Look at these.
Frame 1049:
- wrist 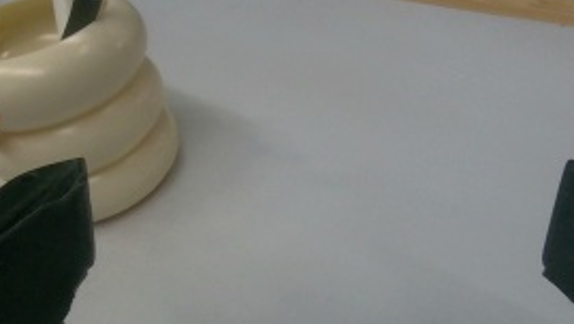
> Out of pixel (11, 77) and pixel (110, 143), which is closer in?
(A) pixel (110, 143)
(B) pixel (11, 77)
B
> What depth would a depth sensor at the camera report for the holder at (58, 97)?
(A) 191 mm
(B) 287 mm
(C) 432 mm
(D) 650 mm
A
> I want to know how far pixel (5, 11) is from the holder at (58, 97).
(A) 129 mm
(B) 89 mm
B
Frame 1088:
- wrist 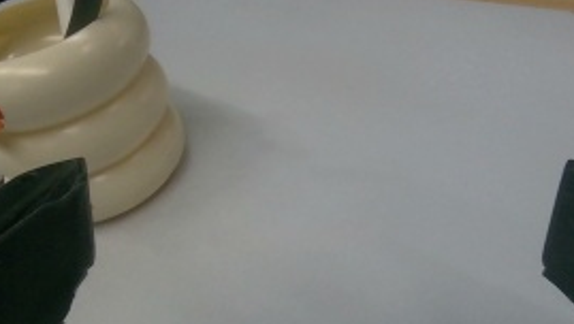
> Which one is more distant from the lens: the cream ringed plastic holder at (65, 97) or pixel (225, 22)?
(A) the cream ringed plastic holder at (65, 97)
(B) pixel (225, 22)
B
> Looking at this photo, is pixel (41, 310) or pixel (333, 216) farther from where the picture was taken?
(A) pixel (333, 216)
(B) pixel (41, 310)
A
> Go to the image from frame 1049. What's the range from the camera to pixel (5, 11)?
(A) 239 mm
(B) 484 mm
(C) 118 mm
A
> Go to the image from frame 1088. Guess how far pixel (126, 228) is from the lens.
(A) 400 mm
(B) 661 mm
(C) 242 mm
C
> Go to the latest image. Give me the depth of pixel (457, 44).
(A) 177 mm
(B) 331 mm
B
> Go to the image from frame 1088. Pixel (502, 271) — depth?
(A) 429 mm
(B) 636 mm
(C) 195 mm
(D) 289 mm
C
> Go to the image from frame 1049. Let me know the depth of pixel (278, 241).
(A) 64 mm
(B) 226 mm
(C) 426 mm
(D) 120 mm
B
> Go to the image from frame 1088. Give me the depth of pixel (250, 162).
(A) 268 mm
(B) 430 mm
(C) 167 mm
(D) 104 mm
A
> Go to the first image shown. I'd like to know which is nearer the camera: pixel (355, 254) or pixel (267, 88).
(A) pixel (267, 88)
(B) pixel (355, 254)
B
